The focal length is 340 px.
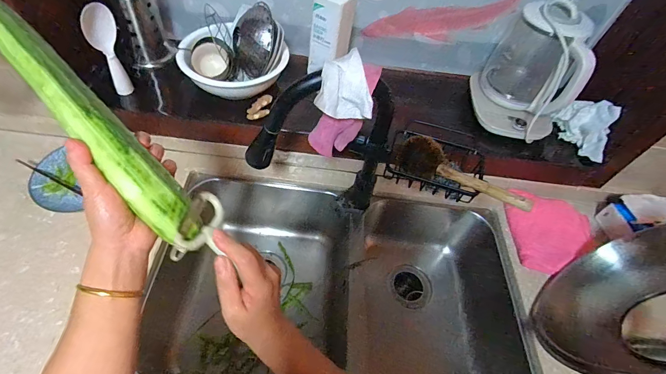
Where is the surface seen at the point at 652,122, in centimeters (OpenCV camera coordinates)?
(61.6, -12.6, 69.7)

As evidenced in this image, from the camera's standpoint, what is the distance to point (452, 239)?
2.938ft

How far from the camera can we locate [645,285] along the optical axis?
2.039 feet

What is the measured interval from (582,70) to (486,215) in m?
0.346

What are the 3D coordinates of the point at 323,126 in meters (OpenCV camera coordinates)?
(-0.016, -0.095, 0.533)

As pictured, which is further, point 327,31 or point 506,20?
point 506,20

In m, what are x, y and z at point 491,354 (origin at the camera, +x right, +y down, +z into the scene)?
(0.324, 0.347, 0.742)

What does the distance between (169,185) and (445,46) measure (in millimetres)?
763

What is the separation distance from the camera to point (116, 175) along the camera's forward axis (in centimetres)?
31.8

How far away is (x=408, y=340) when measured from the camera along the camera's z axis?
85.4 centimetres

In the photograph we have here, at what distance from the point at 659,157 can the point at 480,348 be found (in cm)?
54.0

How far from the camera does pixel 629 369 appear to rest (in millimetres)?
518

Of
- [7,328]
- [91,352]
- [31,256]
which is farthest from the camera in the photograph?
[31,256]

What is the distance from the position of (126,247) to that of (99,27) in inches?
20.36

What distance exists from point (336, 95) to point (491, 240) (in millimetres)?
542

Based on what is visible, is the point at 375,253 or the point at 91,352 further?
the point at 375,253

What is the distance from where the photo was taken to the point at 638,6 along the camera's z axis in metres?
0.716

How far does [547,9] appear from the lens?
0.682 meters

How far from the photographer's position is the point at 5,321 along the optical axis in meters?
0.543

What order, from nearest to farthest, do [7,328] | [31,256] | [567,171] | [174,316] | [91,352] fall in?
1. [91,352]
2. [7,328]
3. [31,256]
4. [174,316]
5. [567,171]

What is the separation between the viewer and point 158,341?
0.713 meters

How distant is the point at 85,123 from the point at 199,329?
1.904ft

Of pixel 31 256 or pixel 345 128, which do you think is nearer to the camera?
pixel 345 128
